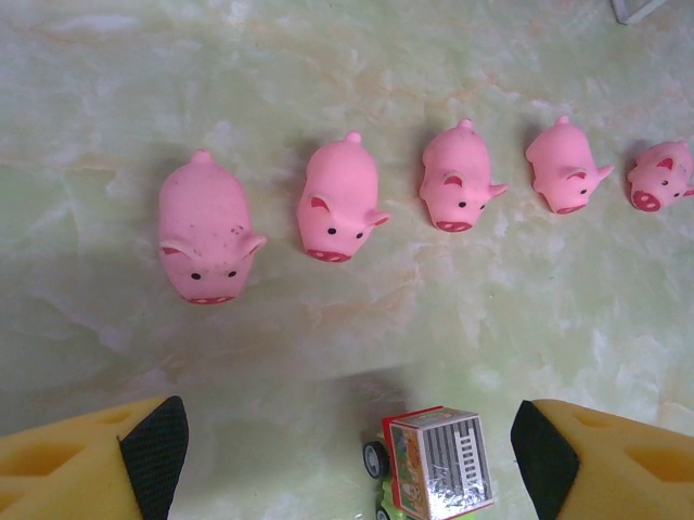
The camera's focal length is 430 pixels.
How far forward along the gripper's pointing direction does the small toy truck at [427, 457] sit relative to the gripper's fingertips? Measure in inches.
I'd say 0.7 inches.
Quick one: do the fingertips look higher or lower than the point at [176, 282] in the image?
In the image, the fingertips appear lower than the point at [176, 282].
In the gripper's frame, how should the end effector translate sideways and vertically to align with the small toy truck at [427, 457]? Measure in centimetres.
Shift 2.4 centimetres to the right and 4.8 centimetres down.
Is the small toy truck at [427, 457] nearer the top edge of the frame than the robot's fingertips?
No.
